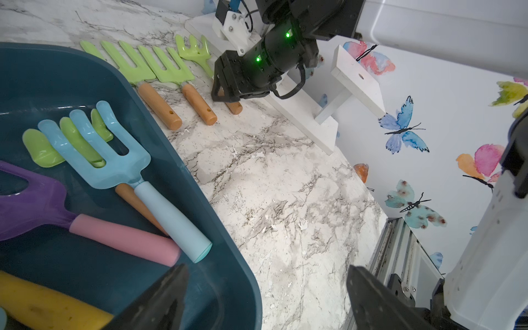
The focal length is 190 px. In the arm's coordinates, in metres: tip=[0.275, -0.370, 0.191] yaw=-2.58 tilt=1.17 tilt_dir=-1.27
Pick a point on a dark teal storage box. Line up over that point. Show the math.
Dark teal storage box: pixel (54, 79)
Going straight down, the gripper lands at: (189, 293)
Gap right in the picture ≈ -0.197 m
Gap up in the picture ≈ 0.178 m
Picture right, in the arm's axes = (cos(yaw), sin(yaw)) = (cos(-2.58), sin(-2.58)) = (-0.846, -0.533)
Picture up, in the arm's axes = (-sin(yaw), cos(yaw)) = (0.533, -0.846)
Move = gap right · picture right + gap up · picture up = -0.197 · (-0.846, -0.533) + 0.178 · (0.533, -0.846) = (0.262, -0.046) m
New position = tip + move = (0.275, -0.370) + (0.262, -0.046) = (0.537, -0.416) m
Distance to move = √(0.262² + (-0.046)²) = 0.266 m
Lined up before moving (within 0.02 m)? 0.266 ≥ 0.02, so no
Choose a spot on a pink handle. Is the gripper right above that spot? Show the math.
Pink handle: pixel (154, 248)
Going straight down, the gripper lands at: (189, 293)
Gap right in the picture ≈ -0.050 m
Gap up in the picture ≈ 0.036 m
Picture right, in the arm's axes = (cos(yaw), sin(yaw)) = (cos(-2.58), sin(-2.58)) = (-0.846, -0.533)
Picture up, in the arm's axes = (-sin(yaw), cos(yaw)) = (0.533, -0.846)
Move = gap right · picture right + gap up · picture up = -0.050 · (-0.846, -0.533) + 0.036 · (0.533, -0.846) = (0.061, -0.004) m
New position = tip + move = (0.275, -0.370) + (0.061, -0.004) = (0.336, -0.374) m
Distance to move = √(0.061² + (-0.004)²) = 0.061 m
Lined up (within 0.02 m)? 0.061 ≥ 0.02, so no
